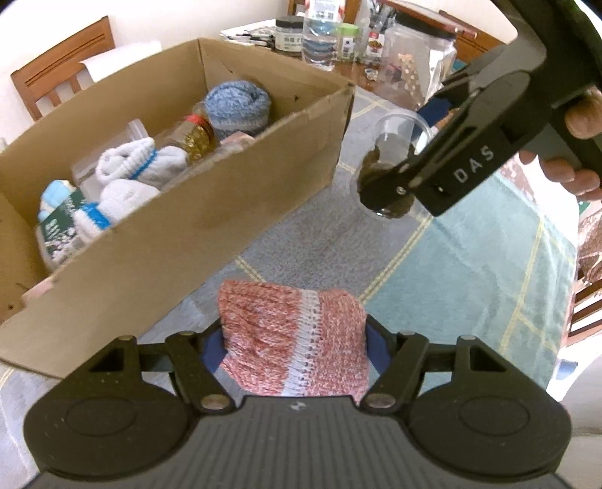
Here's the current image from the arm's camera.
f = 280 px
How far is the surface at (466,204) from where the picture was taken (centimetres)?
Answer:
Roughly 25.4 cm.
How far is the surface at (266,304) from where the picture was taken (centimetres)?
Answer:
That's 12.2 cm.
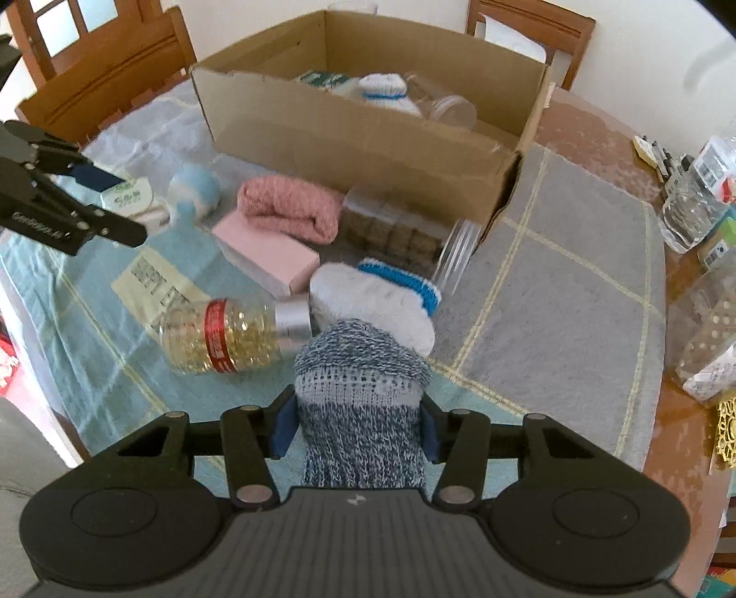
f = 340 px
How far is the surface at (365,566) from where the picture was taken (centimetres)?
Answer:
Roughly 3.9 cm.
How far is the surface at (88,250) from where the picture was taken (centimetres)?
Answer:
That's 25.4 cm.
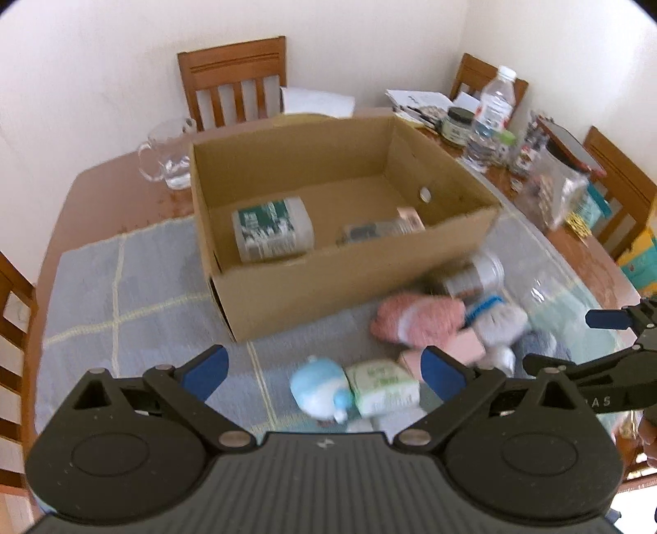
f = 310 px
How far is the surface at (105,153) from where the picture was taken (centimetres)?
Answer:
Roughly 85.3 cm.
How far is the surface at (559,181) from where the picture was taken (centimetres)?
Answer:
That's 35.9 cm.
